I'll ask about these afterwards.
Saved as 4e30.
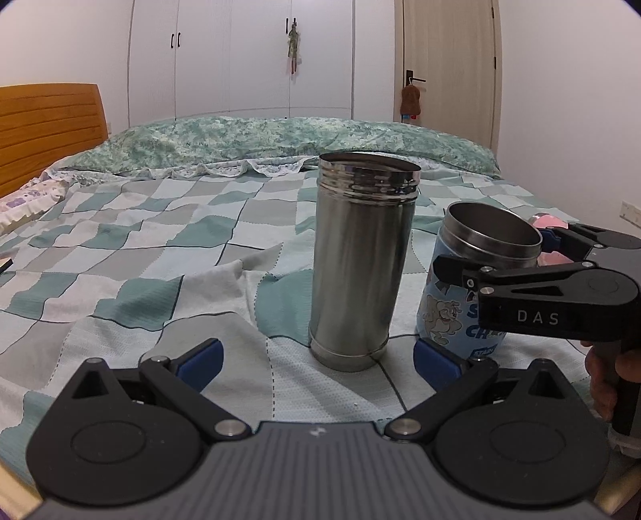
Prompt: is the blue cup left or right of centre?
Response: Right.

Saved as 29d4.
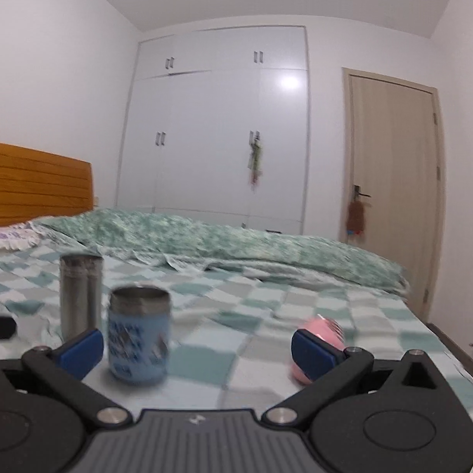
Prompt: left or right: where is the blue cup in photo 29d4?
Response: Left.

